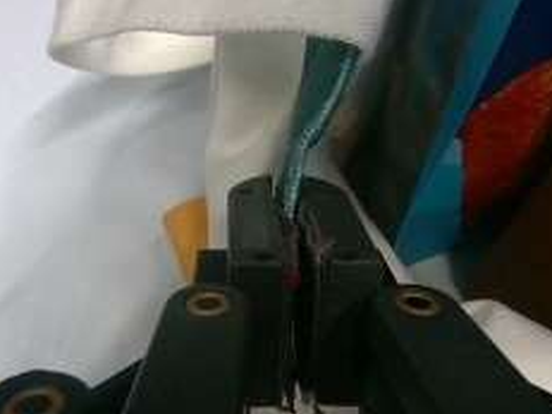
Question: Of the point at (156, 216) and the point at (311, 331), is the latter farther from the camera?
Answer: no

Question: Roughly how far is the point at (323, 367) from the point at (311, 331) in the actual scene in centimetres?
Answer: roughly 0.6 centimeters

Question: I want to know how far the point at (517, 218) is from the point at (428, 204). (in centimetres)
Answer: roughly 2.5 centimeters

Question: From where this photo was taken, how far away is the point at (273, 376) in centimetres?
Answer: roughly 8.2 centimeters

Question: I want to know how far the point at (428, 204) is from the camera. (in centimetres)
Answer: roughly 13.1 centimeters

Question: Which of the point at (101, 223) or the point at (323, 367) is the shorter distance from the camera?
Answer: the point at (323, 367)

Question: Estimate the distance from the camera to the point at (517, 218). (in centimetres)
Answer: roughly 13.7 centimeters

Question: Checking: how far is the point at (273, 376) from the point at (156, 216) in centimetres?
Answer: roughly 12.9 centimeters

